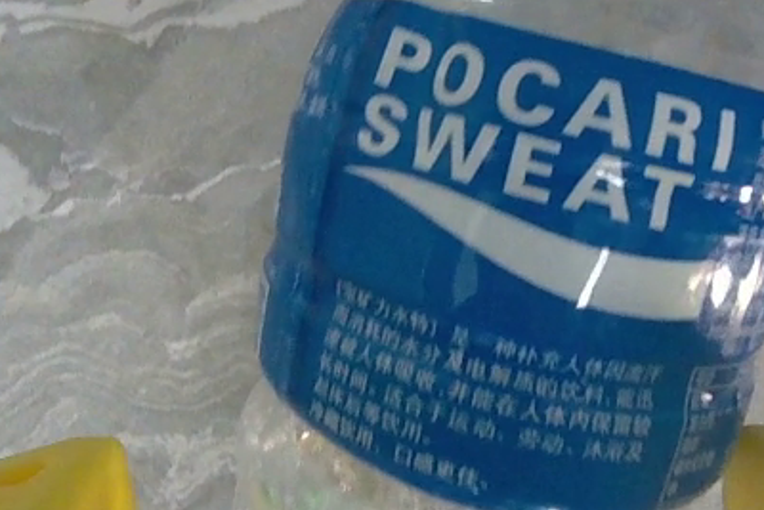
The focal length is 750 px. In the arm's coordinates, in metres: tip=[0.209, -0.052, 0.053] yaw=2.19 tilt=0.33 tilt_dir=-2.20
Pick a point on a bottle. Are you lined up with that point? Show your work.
Bottle: pixel (552, 157)
Going straight down, the gripper lands at: (452, 347)
Error right in the image ≈ 0.015 m
Error up in the image ≈ 0.041 m
Image right, in the arm's axes = (cos(yaw), sin(yaw)) = (cos(2.19), sin(2.19)) = (-0.580, 0.814)
Image up, in the arm's axes = (-sin(yaw), cos(yaw)) = (-0.814, -0.580)
Move = error right × image right + error up × image up = 0.015 × (-0.580, 0.814) + 0.041 × (-0.814, -0.580) = (-0.042, -0.012) m
Goal = tip + move = (0.209, -0.052) + (-0.042, -0.012) = (0.167, -0.064) m
Length of the move = √((-0.042)² + (-0.012)²) = 0.044 m
Lined up (within 0.02 m)? 0.044 ≥ 0.02, so no
